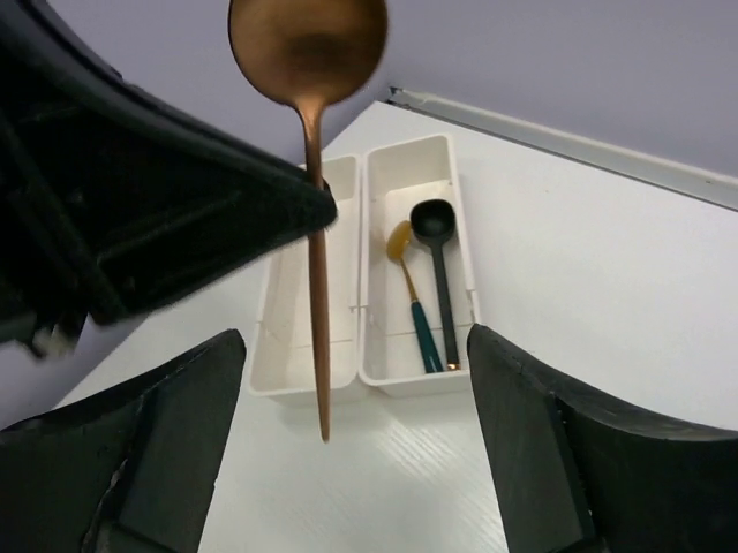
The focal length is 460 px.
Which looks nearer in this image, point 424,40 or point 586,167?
point 586,167

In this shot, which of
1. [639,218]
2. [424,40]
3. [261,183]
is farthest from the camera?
[424,40]

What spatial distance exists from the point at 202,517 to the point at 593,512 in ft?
0.30

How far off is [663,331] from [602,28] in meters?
0.28

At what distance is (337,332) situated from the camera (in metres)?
0.45

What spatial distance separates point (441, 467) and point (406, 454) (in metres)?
0.03

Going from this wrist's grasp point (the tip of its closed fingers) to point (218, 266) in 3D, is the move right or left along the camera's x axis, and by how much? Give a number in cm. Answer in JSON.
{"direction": "left", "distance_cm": 4.7}

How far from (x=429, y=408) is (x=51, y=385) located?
1.462 feet

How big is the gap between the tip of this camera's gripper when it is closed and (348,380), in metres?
0.21

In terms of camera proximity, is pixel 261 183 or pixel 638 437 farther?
pixel 261 183

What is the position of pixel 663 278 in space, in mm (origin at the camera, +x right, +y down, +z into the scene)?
(248, -1, 383)

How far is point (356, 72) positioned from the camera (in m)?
0.15

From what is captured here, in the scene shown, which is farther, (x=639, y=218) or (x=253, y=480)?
(x=639, y=218)

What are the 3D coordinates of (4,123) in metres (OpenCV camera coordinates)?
(-0.090, -0.038, 0.110)

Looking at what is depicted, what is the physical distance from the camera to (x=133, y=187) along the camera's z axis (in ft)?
0.44

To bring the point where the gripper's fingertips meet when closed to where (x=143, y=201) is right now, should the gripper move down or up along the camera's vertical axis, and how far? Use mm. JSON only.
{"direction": "up", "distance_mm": 43}

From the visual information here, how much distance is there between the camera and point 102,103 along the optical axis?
117mm

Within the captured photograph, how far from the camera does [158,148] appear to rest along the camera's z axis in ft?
0.44

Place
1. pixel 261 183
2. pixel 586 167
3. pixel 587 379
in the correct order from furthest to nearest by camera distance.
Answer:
1. pixel 586 167
2. pixel 587 379
3. pixel 261 183

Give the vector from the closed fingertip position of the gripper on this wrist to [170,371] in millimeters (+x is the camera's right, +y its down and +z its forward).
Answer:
(-41, 2, -44)

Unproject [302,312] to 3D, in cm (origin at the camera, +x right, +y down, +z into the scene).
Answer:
(-7.1, 3.4, 47.3)

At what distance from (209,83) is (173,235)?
42.4cm

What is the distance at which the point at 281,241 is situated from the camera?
16.6 centimetres

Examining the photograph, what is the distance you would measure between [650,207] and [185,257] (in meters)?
0.43

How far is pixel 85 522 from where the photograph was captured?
69mm

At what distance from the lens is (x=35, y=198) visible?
11.7 cm

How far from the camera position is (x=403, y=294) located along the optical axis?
445 millimetres
